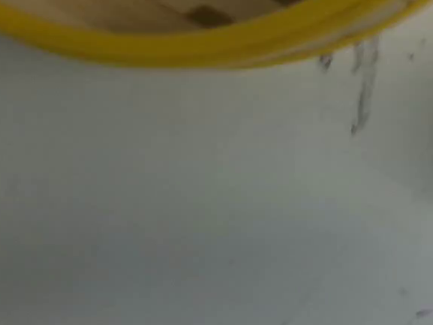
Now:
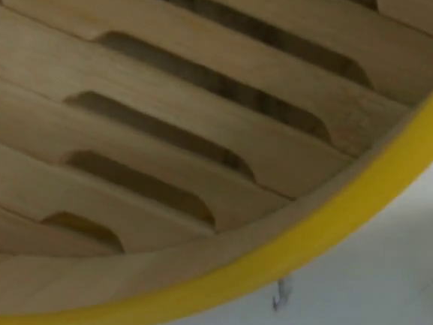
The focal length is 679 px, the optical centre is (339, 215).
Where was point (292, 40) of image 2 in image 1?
out of view
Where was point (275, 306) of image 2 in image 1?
[353, 130]
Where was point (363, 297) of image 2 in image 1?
[431, 119]
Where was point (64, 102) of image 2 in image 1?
out of view
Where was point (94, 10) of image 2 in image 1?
out of view
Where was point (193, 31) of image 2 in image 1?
out of view
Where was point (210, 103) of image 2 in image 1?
out of view
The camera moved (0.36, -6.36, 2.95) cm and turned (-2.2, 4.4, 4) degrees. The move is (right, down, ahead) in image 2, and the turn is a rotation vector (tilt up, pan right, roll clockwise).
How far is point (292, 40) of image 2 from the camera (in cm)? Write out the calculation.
In image 1: out of view, so can't triangulate
Depth ≈ 14.5 cm
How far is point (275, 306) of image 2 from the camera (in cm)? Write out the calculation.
In image 1: (353, 130)
Lens distortion: small
Without the rotation = (353, 130) rotated by (2.2, -4.4, -4) degrees = (294, 104)
Shift in y = 104 - 306 = -202 px
Pixels from centre = 104 - 215 = -111 px
Depth = (focal length * move down - pixels from centre * move ahead) / shift = (679 * (-6.36) - (-111) * 2.95) / (-202) = (-4318.44 - (-327.45)) / (-202) = -3990.99 / (-202) = 19.8 cm
